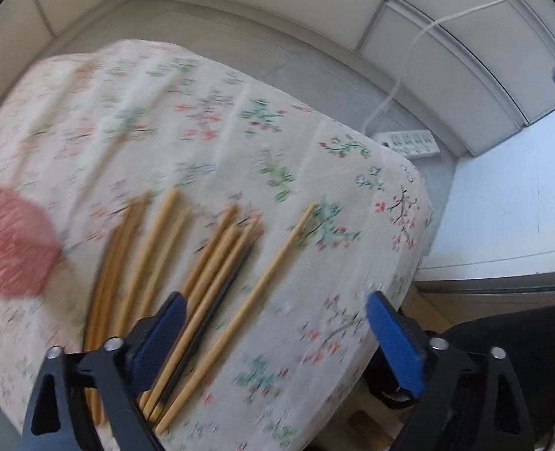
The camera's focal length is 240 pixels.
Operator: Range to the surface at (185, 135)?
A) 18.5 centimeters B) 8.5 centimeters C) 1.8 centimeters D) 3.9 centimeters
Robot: A)
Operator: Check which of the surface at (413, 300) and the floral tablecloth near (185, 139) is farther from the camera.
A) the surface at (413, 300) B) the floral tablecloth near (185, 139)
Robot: A)
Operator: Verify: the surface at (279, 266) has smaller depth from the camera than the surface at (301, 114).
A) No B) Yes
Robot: B)
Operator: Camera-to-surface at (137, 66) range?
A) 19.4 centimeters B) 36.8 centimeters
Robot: A)
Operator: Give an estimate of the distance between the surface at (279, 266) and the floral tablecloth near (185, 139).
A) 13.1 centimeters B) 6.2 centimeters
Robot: A)
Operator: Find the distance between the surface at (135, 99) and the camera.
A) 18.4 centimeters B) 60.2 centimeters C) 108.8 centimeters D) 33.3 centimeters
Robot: A)
